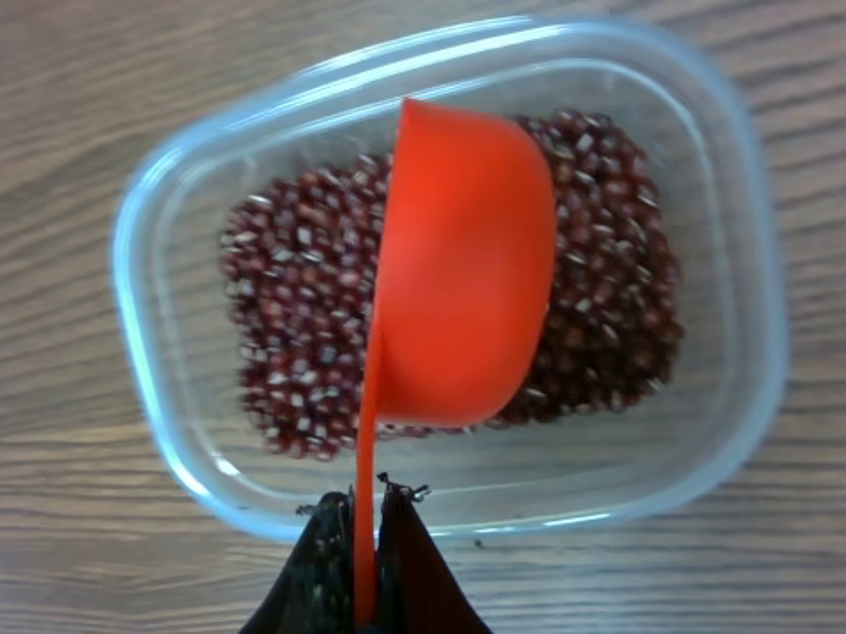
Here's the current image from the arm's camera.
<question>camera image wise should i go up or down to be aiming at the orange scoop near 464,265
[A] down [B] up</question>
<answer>B</answer>
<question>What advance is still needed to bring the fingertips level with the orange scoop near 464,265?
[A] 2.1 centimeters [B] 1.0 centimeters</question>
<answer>A</answer>
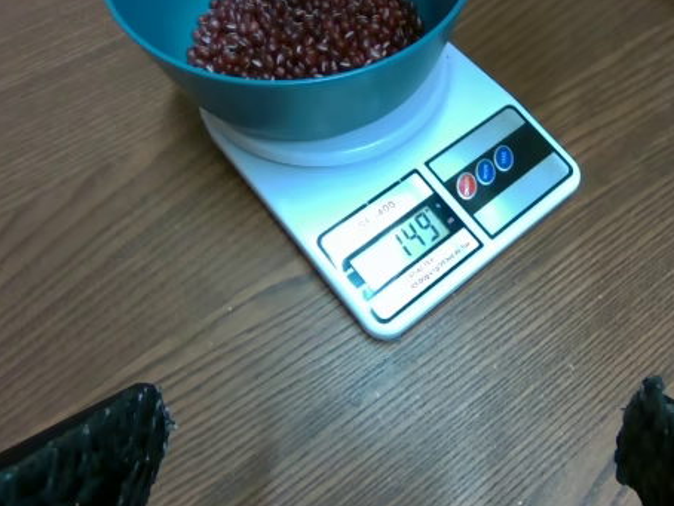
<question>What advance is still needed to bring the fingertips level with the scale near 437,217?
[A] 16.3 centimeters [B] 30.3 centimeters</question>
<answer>A</answer>
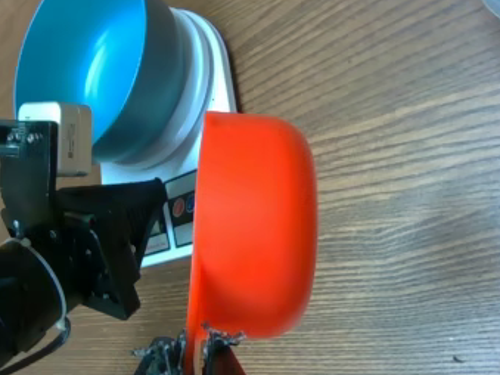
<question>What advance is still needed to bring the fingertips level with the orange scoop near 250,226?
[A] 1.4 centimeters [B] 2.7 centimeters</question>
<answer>A</answer>
